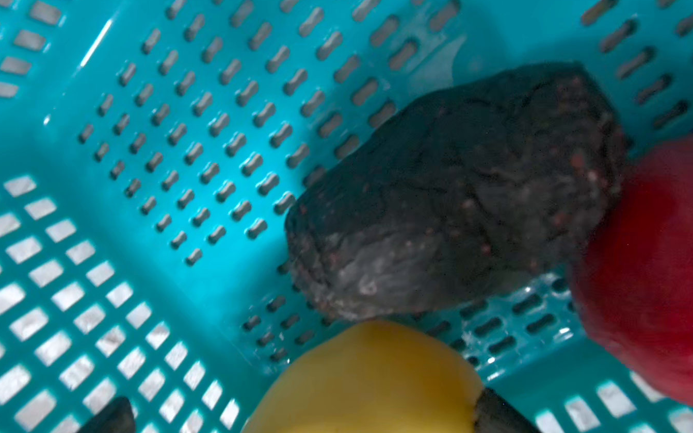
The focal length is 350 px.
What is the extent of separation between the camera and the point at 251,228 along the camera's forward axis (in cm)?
13.9

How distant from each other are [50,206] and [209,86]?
0.090 meters

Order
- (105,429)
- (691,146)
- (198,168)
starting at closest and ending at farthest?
(105,429), (691,146), (198,168)

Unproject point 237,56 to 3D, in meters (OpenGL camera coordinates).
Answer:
(-0.039, 0.053, -0.120)

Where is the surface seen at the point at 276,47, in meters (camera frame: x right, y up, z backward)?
(-0.025, 0.055, -0.118)

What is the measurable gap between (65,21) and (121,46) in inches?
0.73

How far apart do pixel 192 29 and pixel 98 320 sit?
0.421 feet

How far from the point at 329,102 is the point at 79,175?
11.3cm

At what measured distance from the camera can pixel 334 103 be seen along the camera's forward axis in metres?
0.122

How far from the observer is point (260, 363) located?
15.7cm

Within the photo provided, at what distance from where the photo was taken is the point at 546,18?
110mm

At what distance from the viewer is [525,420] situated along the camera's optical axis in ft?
0.283

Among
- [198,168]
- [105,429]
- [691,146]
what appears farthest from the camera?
[198,168]

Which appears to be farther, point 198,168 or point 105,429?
point 198,168

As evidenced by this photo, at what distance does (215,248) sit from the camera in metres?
0.142

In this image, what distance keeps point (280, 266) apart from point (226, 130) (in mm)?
55

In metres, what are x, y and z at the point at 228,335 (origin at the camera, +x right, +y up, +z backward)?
(-0.055, -0.052, -0.155)

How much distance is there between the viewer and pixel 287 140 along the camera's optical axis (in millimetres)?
127

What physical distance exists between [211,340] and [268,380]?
0.105 feet

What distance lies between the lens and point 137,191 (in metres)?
0.139

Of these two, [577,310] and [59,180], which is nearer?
[577,310]

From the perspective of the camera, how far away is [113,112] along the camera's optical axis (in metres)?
0.129
